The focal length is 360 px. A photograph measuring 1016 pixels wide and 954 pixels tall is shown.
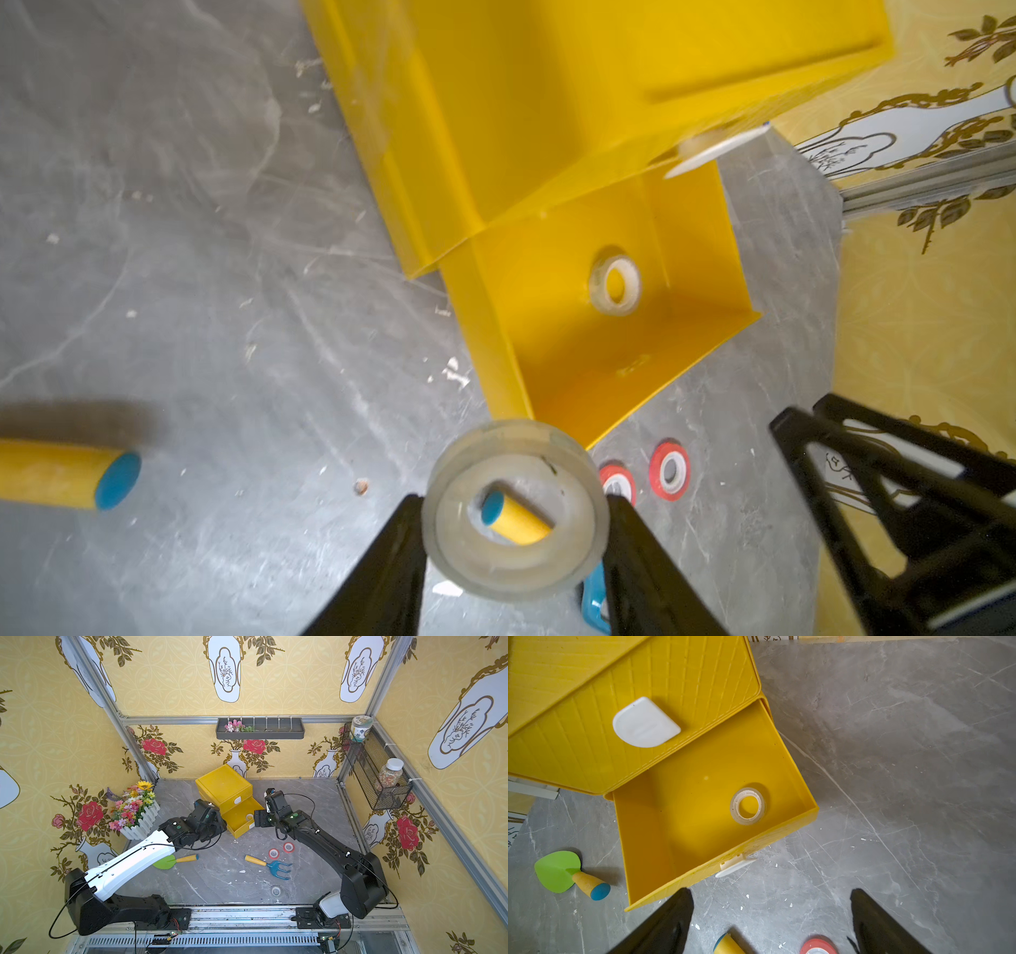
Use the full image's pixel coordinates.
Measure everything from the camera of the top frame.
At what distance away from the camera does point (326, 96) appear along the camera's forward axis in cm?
26.1

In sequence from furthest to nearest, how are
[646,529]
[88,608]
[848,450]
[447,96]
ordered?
[88,608]
[848,450]
[447,96]
[646,529]

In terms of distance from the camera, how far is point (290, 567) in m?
0.240

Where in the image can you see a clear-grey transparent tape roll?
[580, 518]

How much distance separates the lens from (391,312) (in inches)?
10.82

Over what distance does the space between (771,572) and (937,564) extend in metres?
0.449

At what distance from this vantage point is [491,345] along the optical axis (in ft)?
0.588

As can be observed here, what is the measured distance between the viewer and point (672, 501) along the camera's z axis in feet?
1.306

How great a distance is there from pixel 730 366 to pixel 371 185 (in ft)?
1.471

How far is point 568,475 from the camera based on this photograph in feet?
0.299

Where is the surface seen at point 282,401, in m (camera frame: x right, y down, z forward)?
(-0.150, 0.052, 0.241)

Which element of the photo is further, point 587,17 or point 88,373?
point 88,373

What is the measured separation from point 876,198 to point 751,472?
20.86 inches

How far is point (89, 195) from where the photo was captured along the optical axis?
0.669 feet

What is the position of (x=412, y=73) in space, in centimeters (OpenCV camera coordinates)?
(-3.7, -8.8, 13.7)

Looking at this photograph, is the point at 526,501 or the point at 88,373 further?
the point at 526,501

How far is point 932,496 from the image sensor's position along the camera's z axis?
127mm

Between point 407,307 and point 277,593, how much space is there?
0.193 m

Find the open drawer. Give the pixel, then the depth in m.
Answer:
(570,355), 0.253 m
